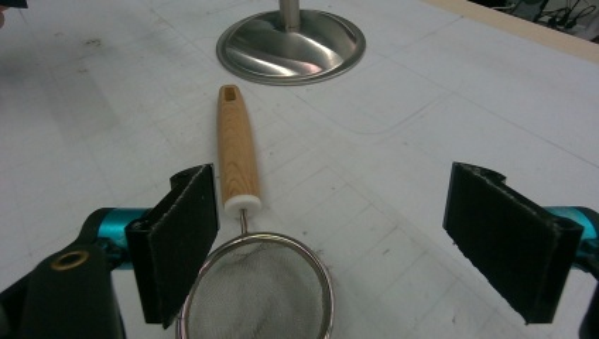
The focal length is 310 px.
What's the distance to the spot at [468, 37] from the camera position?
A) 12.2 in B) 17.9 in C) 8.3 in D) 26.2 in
A
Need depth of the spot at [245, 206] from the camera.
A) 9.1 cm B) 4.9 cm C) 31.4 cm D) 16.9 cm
D
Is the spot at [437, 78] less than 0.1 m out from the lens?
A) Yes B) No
B
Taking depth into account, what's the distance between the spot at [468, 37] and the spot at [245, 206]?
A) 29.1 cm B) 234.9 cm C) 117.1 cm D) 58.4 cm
A
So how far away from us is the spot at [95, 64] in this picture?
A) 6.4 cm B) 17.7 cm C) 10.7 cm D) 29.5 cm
D
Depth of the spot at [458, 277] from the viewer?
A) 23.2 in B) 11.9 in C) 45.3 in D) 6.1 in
D
